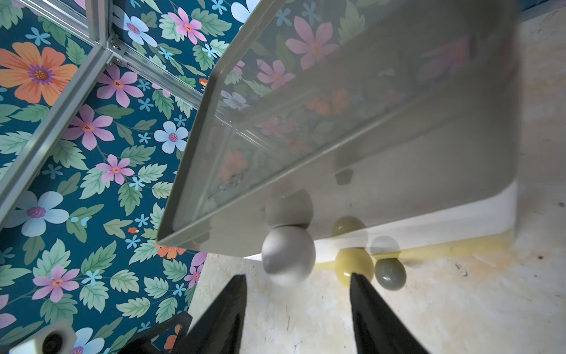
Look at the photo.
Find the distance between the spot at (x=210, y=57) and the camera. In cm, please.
47 centimeters
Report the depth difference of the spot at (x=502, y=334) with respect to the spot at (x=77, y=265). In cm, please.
-30 centimeters
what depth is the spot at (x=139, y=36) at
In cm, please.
46 centimeters
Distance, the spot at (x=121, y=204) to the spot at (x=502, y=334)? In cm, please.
71 centimeters
